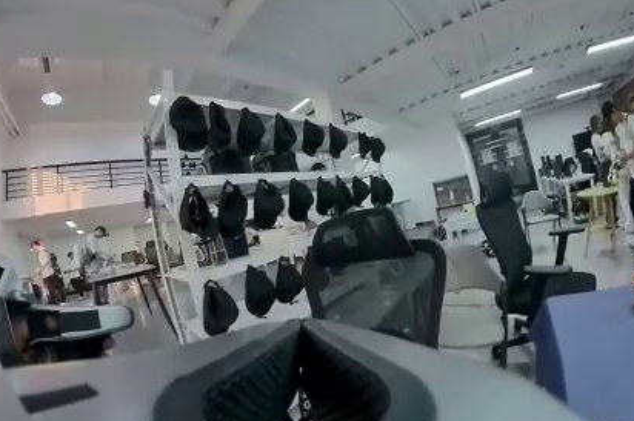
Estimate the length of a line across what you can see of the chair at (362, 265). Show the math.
Physical size ≈ 48.5 cm
Edges: (306, 251), (444, 286)
Size in the image = sqrt((444 - 306)^2 + (286 - 251)^2) = 142 px
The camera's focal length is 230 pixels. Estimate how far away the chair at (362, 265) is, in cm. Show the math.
Depth = focal length * physical size / size in the image = 230 * 48.5 / 142 = 78.6 cm
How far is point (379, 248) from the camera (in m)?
0.750
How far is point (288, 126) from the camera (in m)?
1.408
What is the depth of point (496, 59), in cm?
272.3
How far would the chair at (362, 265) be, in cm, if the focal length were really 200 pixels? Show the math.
Depth = focal length * physical size / size in the image = 200 * 48.5 / 142 = 68.3 cm
